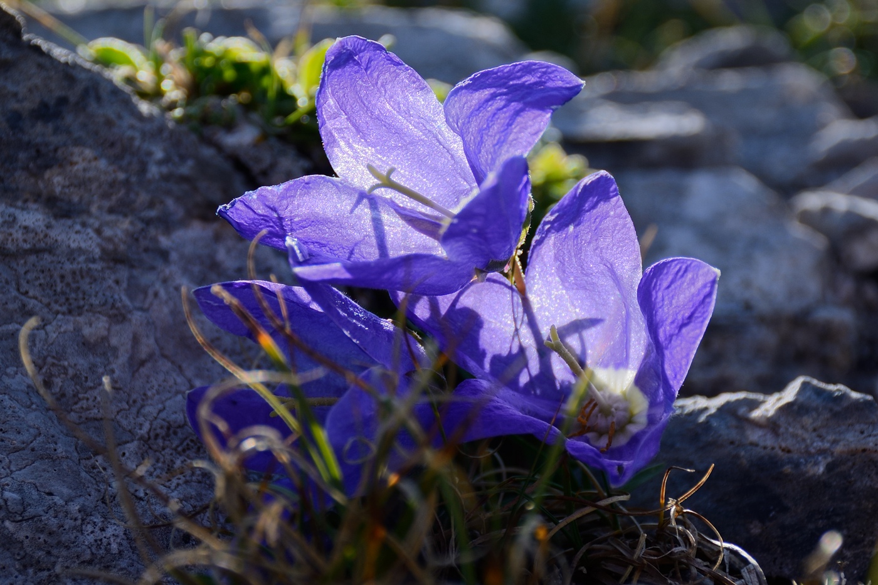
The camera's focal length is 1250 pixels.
The distance of the purple flower at pixel <410, 174> from the small green plant at pixel <221, 77> is about 3.5 in.
Between the flower cluster at pixel <456, 278> and the small green plant at pixel <221, 77>, the nearer to the camera turns out to be the flower cluster.
The real-world width of the purple flower at pixel <410, 174> is close to 2.0 in.
The width of the flower cluster at pixel <456, 278> is 2.7 in.
Looking through the camera, the purple flower at pixel <410, 174> is about 7.3 in away.
